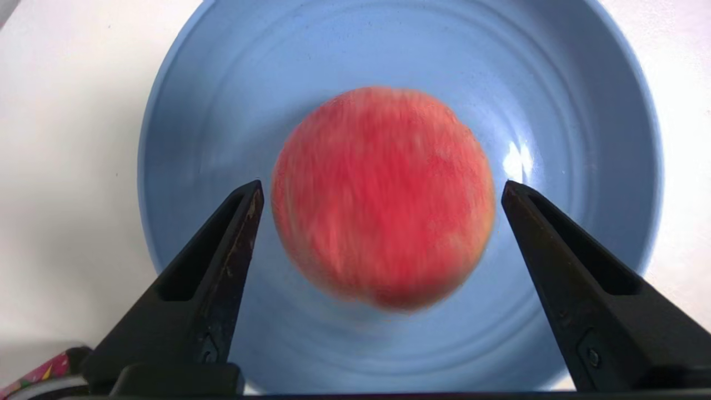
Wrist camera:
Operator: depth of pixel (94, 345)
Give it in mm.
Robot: ~206 mm
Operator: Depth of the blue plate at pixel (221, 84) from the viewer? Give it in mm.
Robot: ~160 mm
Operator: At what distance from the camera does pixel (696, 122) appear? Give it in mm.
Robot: ~150 mm
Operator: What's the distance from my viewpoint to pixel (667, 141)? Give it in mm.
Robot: ~152 mm
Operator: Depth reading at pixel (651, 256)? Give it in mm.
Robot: ~159 mm
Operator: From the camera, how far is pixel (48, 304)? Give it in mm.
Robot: ~206 mm
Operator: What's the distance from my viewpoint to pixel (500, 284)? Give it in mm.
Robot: ~165 mm
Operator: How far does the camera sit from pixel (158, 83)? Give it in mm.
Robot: ~152 mm
